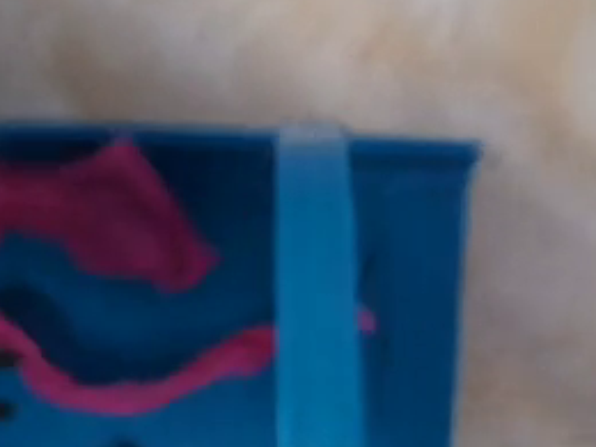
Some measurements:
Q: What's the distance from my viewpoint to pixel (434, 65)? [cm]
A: 22.8 cm or so.
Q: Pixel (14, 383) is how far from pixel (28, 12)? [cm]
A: I'd say 7.4 cm.
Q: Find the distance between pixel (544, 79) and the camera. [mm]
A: Maybe 228 mm.
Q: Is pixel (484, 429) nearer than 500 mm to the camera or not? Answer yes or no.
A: Yes.
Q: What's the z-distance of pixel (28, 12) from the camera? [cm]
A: Its depth is about 22.9 cm.
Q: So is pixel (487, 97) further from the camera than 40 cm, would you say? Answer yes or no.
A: No.
